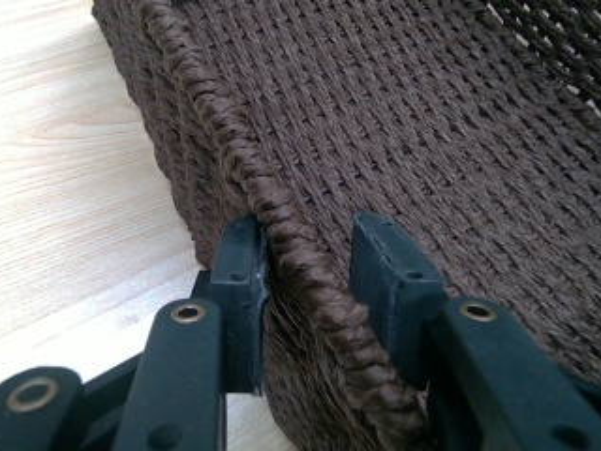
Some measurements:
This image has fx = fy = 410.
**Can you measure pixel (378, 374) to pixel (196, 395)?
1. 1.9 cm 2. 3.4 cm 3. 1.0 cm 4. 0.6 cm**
2.

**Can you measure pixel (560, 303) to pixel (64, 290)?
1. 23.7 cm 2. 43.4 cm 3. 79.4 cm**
1.

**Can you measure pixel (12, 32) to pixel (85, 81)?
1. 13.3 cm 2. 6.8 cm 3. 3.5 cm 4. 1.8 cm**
2.

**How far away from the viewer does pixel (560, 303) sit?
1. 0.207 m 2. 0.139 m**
1.

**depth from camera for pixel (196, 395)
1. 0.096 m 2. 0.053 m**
2.

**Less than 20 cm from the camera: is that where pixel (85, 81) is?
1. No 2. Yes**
1.

